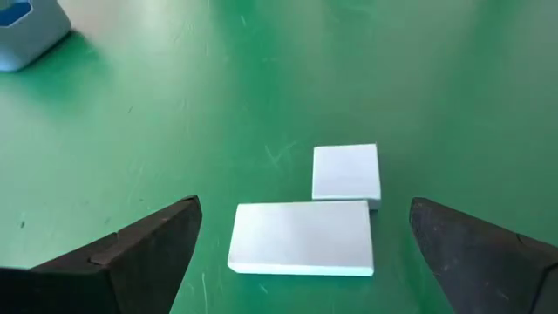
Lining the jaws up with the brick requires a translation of 0.2cm left and 1.3cm down.
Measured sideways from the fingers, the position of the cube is 1.9cm right.
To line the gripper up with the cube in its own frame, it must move 0.7cm up.
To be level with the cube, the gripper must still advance 2.0cm.
